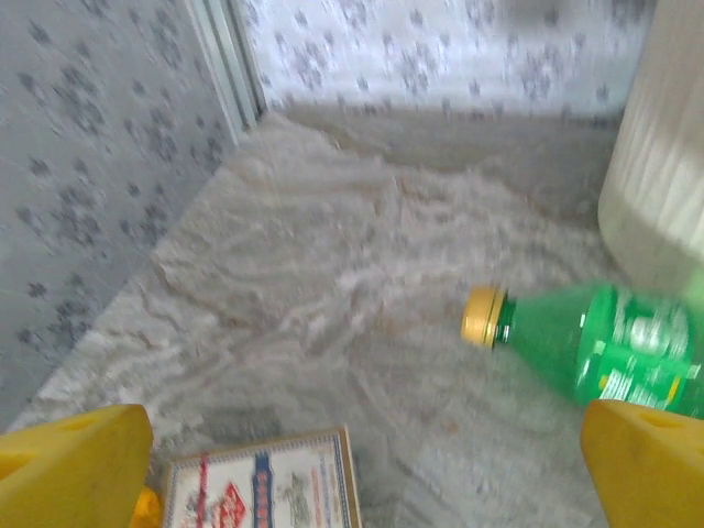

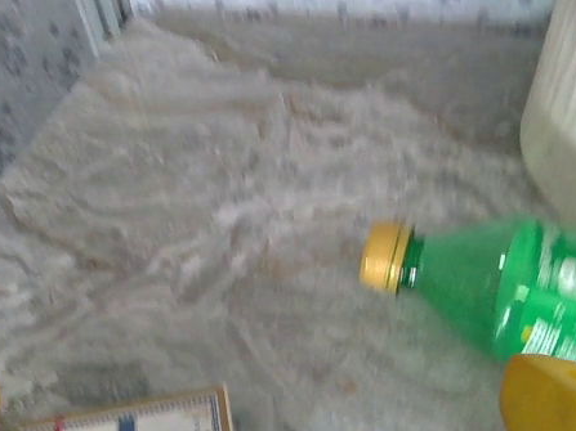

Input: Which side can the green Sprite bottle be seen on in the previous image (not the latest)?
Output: right
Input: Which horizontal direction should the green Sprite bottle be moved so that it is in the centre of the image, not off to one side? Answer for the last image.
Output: left
